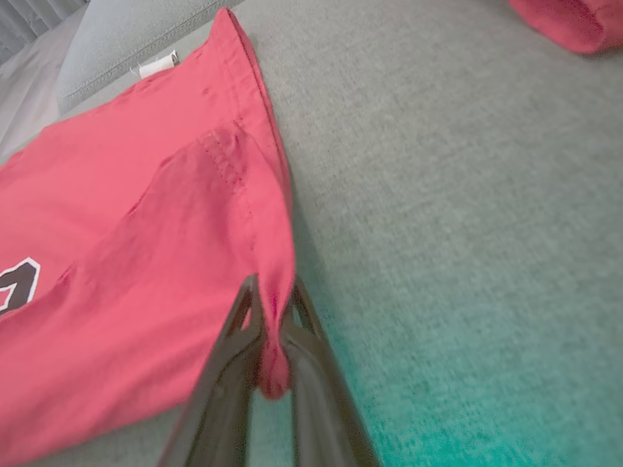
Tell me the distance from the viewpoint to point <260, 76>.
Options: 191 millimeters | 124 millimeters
191 millimeters
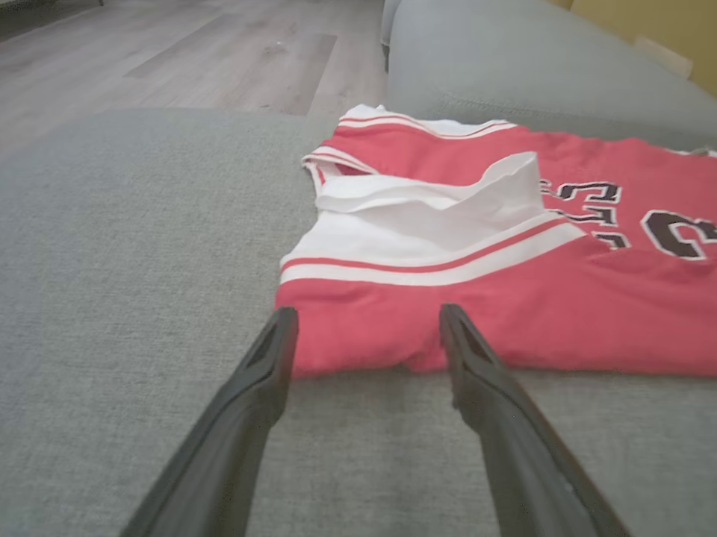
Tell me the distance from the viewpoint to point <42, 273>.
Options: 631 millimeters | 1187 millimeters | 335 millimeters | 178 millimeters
178 millimeters
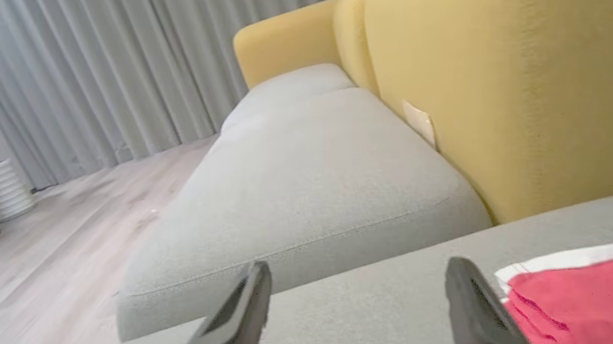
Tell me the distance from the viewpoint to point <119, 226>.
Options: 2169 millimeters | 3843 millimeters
2169 millimeters
